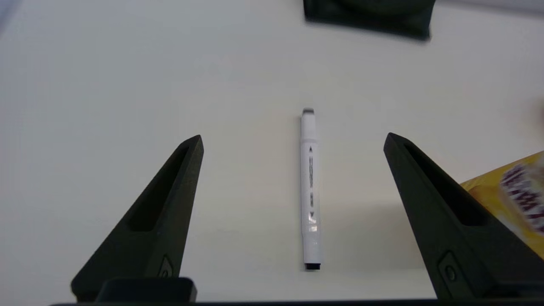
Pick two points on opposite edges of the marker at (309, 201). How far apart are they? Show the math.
True size ≈ 16.2 cm
Edge pixels: (307, 108), (312, 269)
Size in pixels = √((312 − 307)² + (269 − 108)²) = 161 px
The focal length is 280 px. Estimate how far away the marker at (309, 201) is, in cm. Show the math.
Distance = focal length × true size / size in pixels = 280 × 16.2 / 161 = 28.2 cm
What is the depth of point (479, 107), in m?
0.33
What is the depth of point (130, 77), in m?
0.30
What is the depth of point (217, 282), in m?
0.23
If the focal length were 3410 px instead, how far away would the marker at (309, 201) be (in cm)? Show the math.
Distance = focal length × true size / size in pixels = 3410 × 16.2 / 161 = 343.1 cm
